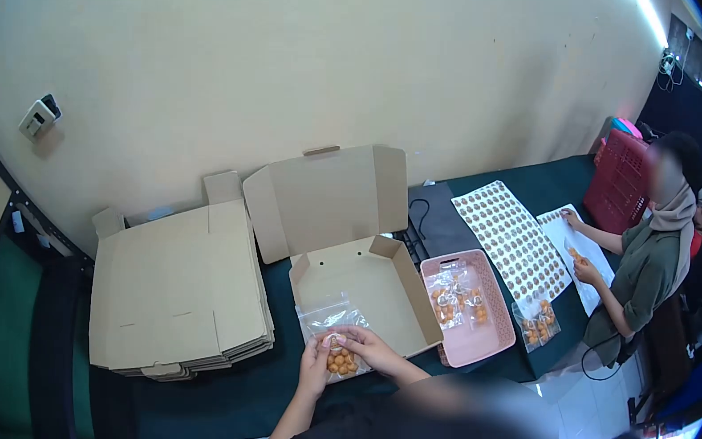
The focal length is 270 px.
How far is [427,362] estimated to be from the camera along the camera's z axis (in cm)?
64.1

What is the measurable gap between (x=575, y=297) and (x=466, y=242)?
518mm

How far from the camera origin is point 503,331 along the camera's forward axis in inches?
26.10

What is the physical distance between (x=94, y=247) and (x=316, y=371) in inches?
28.78

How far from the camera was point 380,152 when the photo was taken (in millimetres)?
778

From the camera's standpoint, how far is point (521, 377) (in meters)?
0.568

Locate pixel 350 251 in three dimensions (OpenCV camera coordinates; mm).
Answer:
(0, 101, 853)

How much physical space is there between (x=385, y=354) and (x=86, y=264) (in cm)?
93.8

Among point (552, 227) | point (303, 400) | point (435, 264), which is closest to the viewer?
point (303, 400)

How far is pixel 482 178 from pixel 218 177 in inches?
38.45

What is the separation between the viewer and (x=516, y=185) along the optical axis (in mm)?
1069

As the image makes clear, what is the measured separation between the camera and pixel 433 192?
0.967 metres

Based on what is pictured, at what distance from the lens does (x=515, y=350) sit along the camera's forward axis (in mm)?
611

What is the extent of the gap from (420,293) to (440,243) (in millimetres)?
196

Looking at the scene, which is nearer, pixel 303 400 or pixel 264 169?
pixel 303 400

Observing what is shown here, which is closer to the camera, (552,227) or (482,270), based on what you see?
(482,270)

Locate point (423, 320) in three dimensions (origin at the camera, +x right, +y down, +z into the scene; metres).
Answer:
(0.198, 0.267, 0.680)

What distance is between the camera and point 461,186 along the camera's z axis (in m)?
0.996

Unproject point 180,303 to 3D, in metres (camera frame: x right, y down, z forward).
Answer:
(-0.353, 0.174, 0.468)

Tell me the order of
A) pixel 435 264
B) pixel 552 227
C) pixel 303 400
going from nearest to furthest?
1. pixel 303 400
2. pixel 435 264
3. pixel 552 227

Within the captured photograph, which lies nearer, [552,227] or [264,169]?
[264,169]

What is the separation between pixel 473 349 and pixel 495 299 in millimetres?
169

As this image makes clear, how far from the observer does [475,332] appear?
2.224 ft
